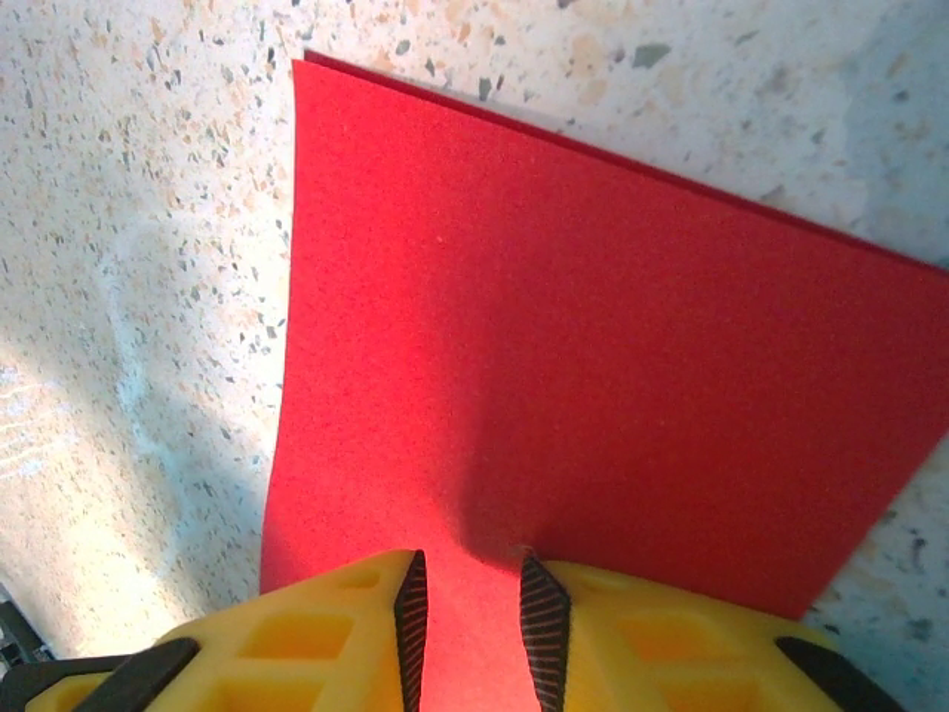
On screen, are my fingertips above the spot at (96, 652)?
Yes.
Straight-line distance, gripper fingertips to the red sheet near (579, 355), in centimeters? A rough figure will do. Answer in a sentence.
The gap between the jaw tips and the red sheet near (579, 355) is about 4 centimeters.
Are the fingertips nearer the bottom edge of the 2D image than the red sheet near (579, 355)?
Yes.
